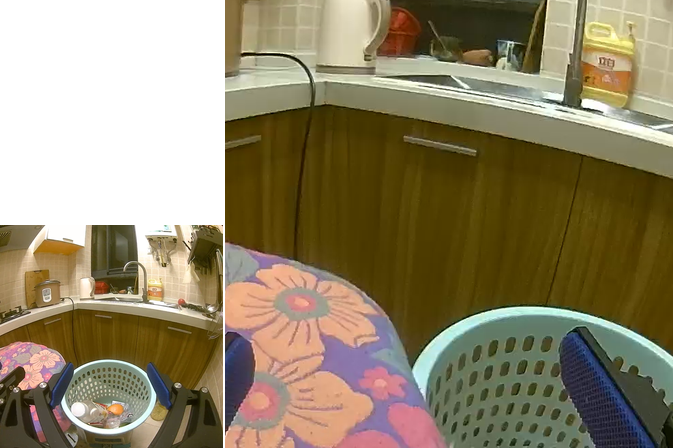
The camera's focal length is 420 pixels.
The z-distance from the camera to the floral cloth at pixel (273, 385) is 21 centimetres.
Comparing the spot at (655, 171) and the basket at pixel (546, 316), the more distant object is the spot at (655, 171).
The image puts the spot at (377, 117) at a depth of 78 centimetres.
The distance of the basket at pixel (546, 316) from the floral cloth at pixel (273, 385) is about 28 centimetres.
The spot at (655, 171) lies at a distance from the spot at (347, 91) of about 58 centimetres.
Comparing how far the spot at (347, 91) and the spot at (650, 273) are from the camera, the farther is the spot at (347, 91).
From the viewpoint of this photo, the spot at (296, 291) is 30 centimetres away.
